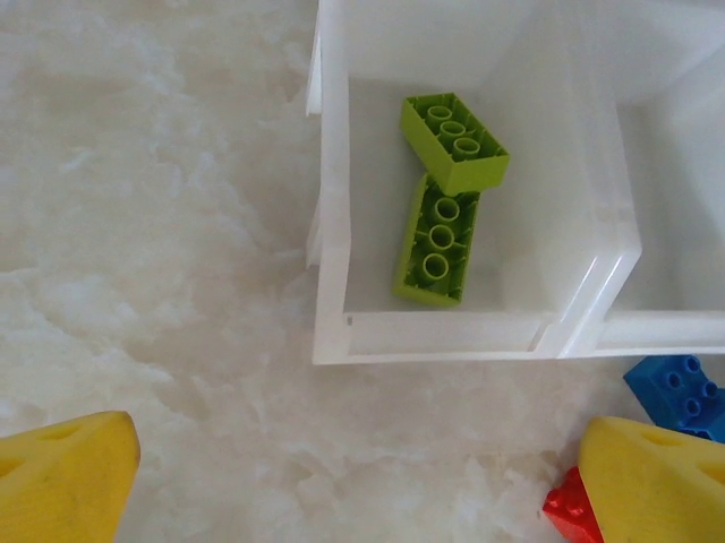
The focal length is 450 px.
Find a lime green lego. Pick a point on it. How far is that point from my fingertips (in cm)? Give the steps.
Where the fingertips would meet: pixel (358, 437), depth ≈ 9.4 cm
Lime green lego: pixel (459, 152), depth ≈ 21.9 cm
Ahead = object depth - fingertip depth = 21.9 - 9.4 = 12.5 cm
Right of the fingertips ≈ 5.1 cm
Down from the fingertips ≈ -9.5 cm
Distance = √(ahead² + right² + down²) = √(12.5² + 5.1² + (-9.5)²) = 16.5 cm
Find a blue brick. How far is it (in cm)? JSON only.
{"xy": [677, 396], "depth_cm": 23.8}
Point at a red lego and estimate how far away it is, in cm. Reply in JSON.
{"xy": [568, 508], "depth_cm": 21.1}
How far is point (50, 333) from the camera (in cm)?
20.5
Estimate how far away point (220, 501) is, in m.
0.202
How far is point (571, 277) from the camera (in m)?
0.196
